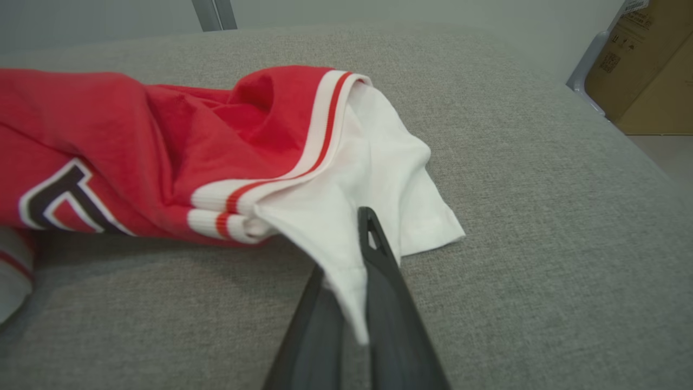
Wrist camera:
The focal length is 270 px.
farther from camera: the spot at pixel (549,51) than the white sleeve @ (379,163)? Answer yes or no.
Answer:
Yes
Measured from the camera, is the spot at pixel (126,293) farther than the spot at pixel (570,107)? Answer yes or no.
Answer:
No
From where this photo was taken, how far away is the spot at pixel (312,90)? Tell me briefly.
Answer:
12.2 cm or so.
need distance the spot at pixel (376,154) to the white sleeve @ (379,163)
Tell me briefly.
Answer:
Close to 0.5 cm.
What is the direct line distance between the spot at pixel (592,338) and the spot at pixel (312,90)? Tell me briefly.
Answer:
It's about 16.1 cm.
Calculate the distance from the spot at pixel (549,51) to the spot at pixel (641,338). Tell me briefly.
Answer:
Close to 84.7 cm.
